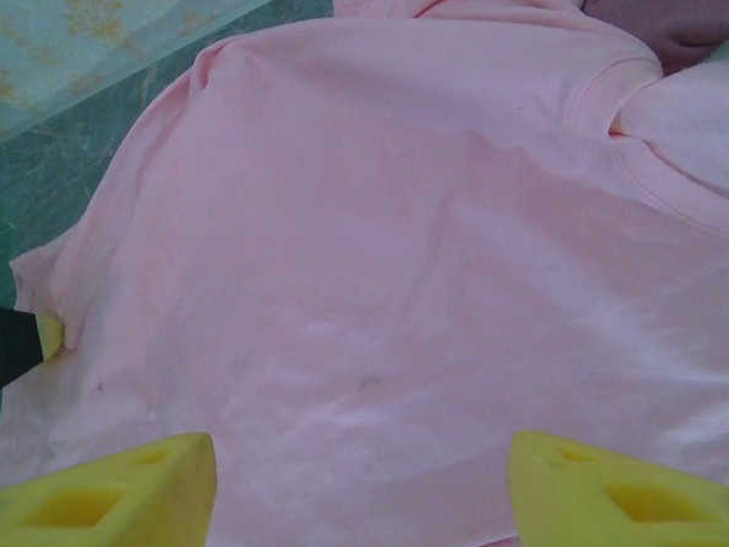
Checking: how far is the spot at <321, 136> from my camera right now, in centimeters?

33.8cm.

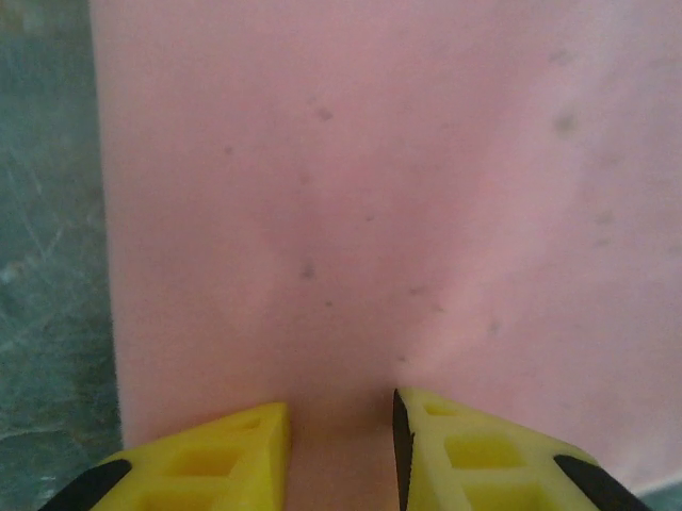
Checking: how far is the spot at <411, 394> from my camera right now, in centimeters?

8.9cm.

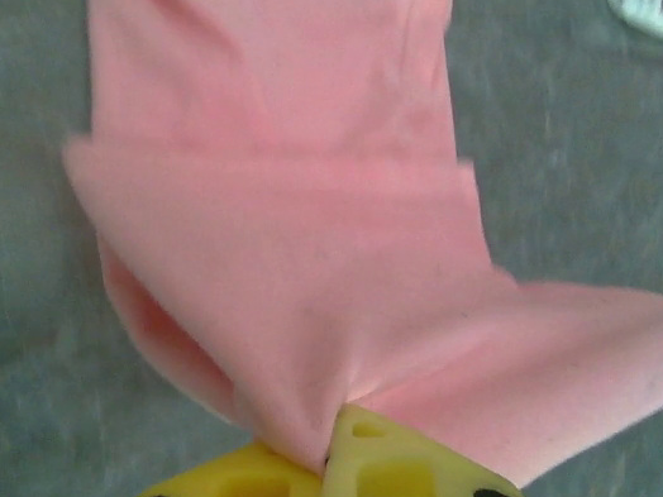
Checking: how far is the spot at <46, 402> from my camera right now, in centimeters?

18.7cm.

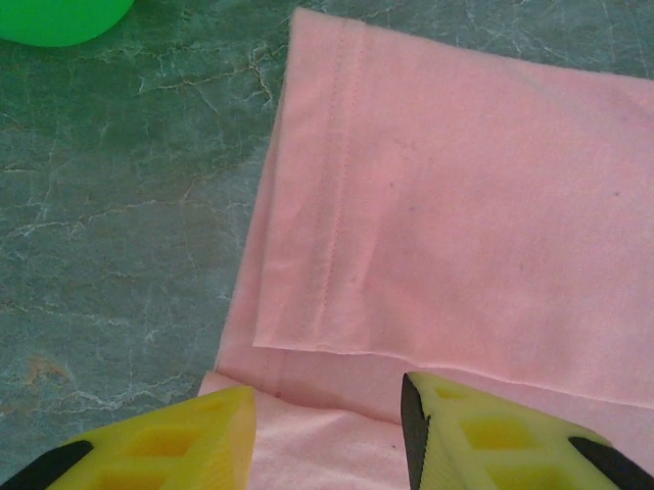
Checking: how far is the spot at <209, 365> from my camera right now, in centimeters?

15.0cm.

